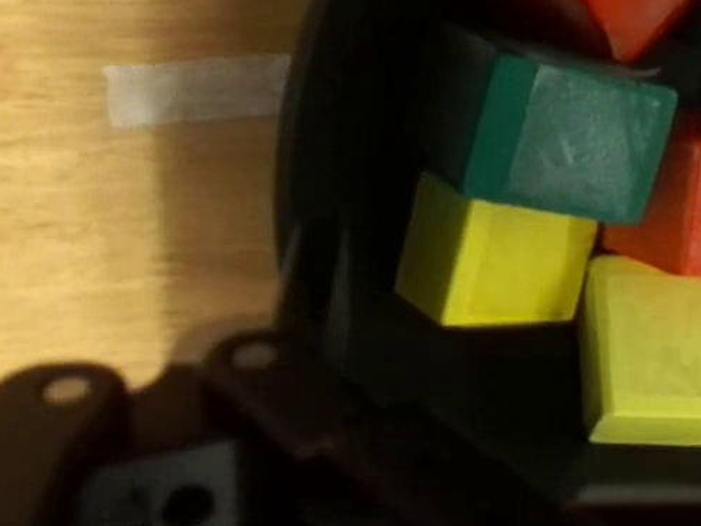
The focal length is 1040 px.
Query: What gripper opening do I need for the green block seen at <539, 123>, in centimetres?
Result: That'd be about 2.8 cm.
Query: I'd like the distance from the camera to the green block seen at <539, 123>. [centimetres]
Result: Depth: 18.4 cm.
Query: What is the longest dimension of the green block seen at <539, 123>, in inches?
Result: It's 1.8 in long.
